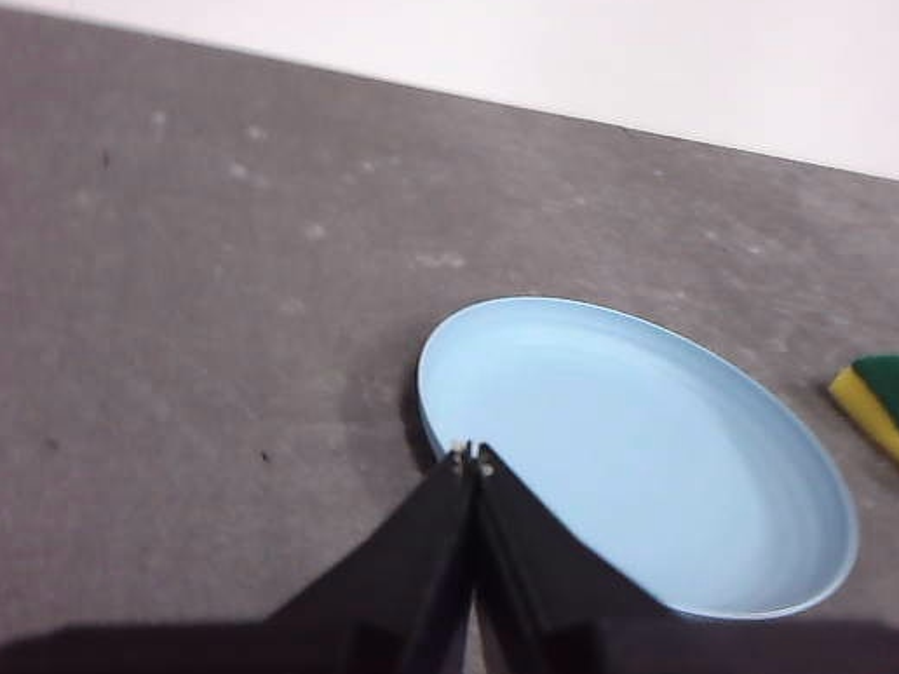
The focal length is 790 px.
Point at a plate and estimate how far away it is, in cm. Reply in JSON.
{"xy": [661, 453], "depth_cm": 37.7}
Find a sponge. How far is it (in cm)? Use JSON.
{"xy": [898, 396], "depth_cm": 44.8}
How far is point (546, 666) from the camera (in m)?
0.07
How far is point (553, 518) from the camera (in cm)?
10.3
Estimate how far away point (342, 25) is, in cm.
73.0
